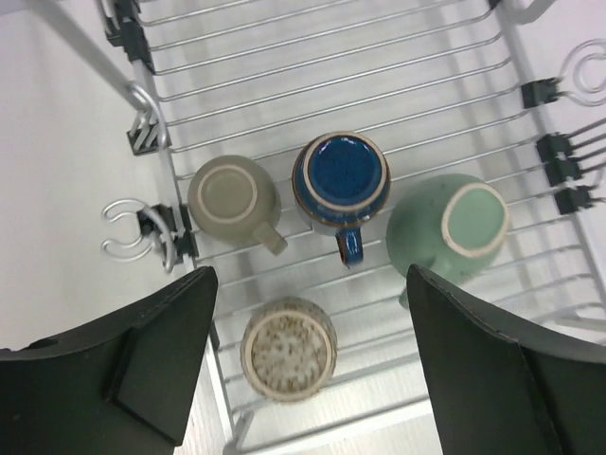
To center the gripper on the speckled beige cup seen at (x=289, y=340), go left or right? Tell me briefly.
Left!
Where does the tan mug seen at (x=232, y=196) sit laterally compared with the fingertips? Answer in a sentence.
It's 2 inches left.
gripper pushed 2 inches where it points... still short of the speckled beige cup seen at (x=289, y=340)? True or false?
false
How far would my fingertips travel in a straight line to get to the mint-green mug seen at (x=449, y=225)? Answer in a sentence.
It's 5 inches.
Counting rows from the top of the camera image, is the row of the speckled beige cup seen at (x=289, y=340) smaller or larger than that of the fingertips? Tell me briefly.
The row number is larger for the speckled beige cup seen at (x=289, y=340).
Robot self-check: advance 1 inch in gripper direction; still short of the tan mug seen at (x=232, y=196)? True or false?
true
